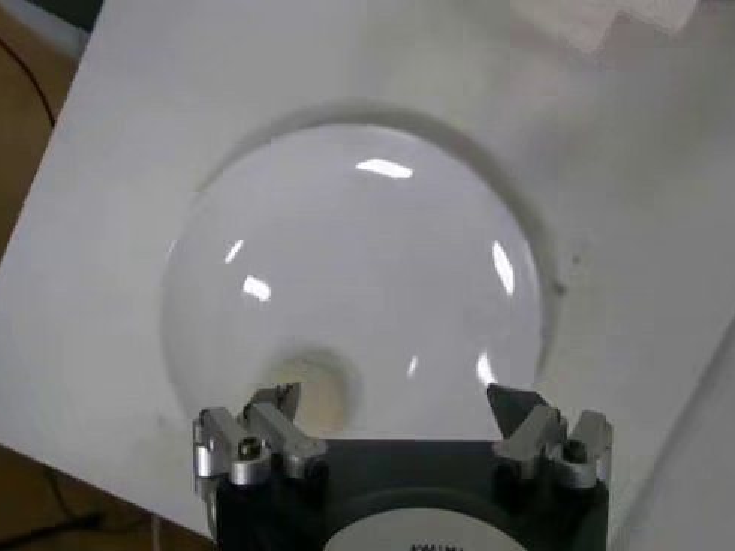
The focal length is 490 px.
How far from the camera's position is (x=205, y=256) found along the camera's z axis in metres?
0.410

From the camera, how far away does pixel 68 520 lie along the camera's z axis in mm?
1223

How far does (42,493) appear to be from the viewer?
4.002ft

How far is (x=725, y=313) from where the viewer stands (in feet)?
1.398

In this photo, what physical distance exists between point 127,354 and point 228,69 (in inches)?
10.27

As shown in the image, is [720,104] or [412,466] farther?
[720,104]

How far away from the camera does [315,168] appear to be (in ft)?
1.305

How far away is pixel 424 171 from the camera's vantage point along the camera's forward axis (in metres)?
0.394

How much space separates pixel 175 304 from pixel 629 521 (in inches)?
17.82

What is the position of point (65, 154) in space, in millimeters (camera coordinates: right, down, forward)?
(-258, -103, 418)

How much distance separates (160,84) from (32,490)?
1.256 meters

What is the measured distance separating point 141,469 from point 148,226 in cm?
21.9

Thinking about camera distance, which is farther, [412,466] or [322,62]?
[322,62]

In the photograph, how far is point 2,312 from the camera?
431 mm

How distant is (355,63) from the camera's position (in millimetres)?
410

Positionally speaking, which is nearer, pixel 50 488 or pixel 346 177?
pixel 346 177

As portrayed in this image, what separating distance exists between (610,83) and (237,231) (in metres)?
0.338

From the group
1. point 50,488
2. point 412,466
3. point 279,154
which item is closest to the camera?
point 412,466

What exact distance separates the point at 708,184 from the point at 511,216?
17.7cm

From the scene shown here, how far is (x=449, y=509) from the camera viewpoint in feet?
0.438

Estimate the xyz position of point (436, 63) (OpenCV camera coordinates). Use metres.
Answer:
(0.058, -0.177, 0.409)

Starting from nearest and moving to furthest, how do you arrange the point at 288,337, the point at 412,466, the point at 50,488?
the point at 412,466
the point at 288,337
the point at 50,488

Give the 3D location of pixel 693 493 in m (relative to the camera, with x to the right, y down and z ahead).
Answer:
(0.297, 0.198, 0.438)
